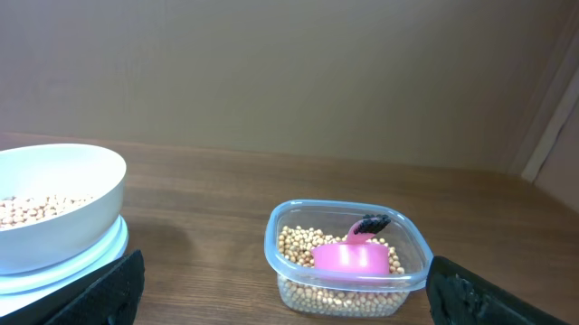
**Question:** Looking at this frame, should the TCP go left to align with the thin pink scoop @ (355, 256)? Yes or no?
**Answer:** No

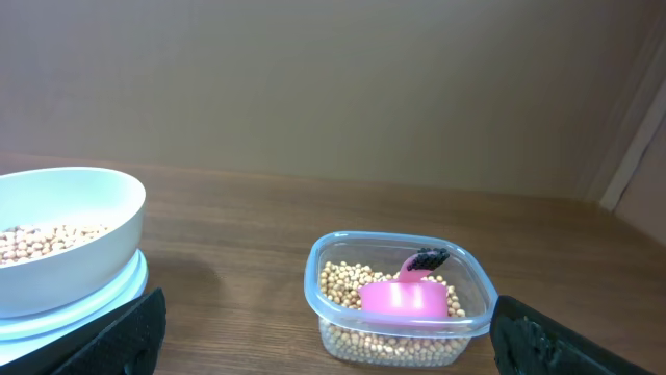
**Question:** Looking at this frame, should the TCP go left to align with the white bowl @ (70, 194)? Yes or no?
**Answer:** Yes

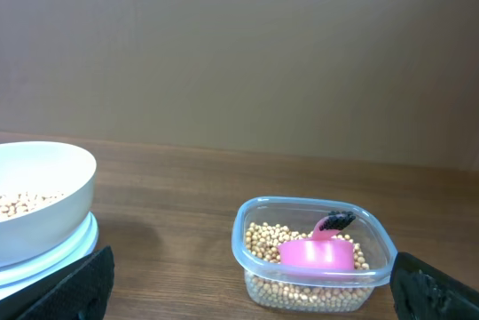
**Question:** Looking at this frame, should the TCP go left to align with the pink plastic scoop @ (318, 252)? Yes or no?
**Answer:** No

